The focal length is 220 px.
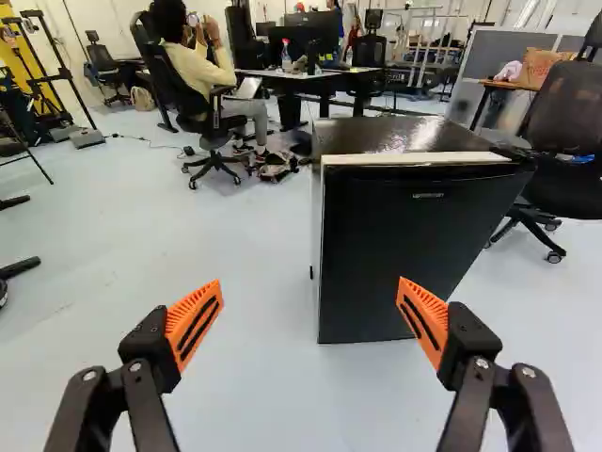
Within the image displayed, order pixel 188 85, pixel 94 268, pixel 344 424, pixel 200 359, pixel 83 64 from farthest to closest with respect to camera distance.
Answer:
pixel 83 64 > pixel 188 85 > pixel 94 268 > pixel 200 359 > pixel 344 424

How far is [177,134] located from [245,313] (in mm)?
3252

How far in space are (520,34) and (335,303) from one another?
11.587 feet

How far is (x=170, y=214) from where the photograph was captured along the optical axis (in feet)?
5.62

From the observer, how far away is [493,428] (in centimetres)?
75.3

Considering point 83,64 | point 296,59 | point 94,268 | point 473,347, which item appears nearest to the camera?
point 473,347

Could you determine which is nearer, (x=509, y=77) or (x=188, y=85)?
(x=188, y=85)

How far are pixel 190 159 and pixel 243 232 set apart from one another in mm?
1565

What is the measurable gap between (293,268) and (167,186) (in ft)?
5.12

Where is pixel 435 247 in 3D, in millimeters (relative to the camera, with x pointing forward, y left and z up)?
(615, -342, -29)

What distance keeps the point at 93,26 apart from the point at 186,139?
398.1 centimetres

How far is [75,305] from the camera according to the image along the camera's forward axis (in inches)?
43.98

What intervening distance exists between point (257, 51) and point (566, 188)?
96.99 inches

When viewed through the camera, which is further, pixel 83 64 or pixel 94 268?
pixel 83 64

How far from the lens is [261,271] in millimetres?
1280

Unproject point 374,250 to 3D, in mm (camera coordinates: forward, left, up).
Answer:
(610, -175, -39)

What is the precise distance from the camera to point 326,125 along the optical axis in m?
0.69

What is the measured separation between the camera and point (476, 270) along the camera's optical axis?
1.29 m

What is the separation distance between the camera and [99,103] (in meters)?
4.76

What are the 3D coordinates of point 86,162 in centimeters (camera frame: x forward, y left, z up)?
(252.0, 259.9, 86.2)

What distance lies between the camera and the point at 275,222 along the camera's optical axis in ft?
5.33

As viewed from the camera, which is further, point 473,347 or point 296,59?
point 296,59

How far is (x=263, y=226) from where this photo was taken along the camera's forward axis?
1592 mm
